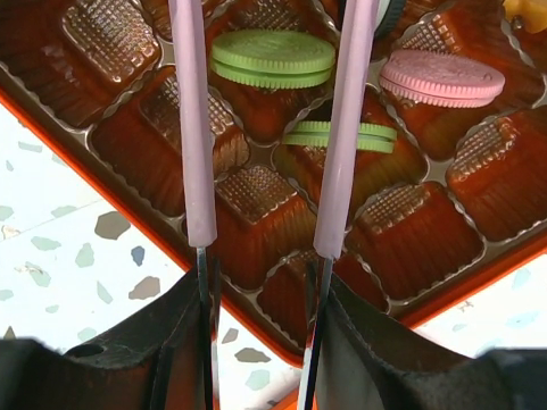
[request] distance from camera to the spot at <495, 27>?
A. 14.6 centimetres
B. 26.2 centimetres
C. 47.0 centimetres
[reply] A. 14.6 centimetres
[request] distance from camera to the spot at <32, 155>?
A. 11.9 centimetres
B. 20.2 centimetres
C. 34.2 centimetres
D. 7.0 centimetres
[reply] B. 20.2 centimetres
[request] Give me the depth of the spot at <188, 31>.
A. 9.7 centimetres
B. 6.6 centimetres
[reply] A. 9.7 centimetres
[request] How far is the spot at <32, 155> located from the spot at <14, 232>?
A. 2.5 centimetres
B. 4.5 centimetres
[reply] B. 4.5 centimetres
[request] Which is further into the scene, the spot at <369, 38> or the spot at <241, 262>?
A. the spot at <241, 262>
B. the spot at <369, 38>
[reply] A. the spot at <241, 262>
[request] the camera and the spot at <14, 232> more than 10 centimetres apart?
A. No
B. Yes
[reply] B. Yes
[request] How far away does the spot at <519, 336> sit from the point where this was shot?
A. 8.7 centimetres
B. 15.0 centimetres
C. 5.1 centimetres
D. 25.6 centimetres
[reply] D. 25.6 centimetres
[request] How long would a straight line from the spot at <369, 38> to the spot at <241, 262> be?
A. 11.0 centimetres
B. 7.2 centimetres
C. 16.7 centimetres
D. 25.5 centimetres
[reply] A. 11.0 centimetres
